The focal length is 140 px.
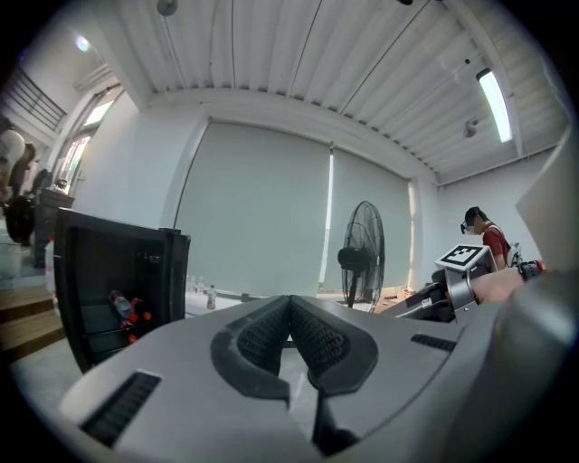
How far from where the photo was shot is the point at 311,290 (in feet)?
5.657

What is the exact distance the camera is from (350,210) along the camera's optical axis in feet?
6.608

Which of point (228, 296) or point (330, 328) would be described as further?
point (228, 296)

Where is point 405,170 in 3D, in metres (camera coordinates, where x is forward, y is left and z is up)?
(2.282, -2.429, 1.265)

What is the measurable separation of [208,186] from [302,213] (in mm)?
1301

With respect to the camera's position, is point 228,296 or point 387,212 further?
point 387,212

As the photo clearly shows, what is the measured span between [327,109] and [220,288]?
3198 mm

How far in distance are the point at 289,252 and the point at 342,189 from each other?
1.268 m

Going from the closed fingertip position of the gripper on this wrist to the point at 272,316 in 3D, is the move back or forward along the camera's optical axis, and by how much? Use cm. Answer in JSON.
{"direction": "back", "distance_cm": 2.5}

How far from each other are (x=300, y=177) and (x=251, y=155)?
0.773 metres

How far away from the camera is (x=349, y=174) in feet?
6.847

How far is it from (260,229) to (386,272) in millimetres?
2262

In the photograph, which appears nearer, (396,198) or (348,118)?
(348,118)

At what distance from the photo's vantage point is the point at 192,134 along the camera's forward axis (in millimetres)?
1431

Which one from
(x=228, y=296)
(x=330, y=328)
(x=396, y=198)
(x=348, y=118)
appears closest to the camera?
(x=330, y=328)

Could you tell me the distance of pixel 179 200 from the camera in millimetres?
1459

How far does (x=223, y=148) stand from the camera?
169.0 cm

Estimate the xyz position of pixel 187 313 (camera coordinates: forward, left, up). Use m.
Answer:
(1.040, 1.031, -0.833)

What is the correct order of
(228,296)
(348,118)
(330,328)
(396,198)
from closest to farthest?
(330,328) → (228,296) → (348,118) → (396,198)

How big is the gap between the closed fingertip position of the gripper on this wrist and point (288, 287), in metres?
1.693

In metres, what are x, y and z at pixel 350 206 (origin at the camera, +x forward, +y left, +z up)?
(2.020, -0.918, 0.360)

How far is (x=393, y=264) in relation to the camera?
2150mm

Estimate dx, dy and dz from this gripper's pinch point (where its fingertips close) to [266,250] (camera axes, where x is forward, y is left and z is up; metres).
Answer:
(1.546, 0.318, -0.209)

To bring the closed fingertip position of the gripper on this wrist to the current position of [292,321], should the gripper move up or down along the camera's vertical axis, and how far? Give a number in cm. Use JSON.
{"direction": "down", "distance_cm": 2.1}

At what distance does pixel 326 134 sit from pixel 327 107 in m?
0.512

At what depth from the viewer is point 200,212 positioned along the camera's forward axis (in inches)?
60.08

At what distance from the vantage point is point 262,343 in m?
0.072
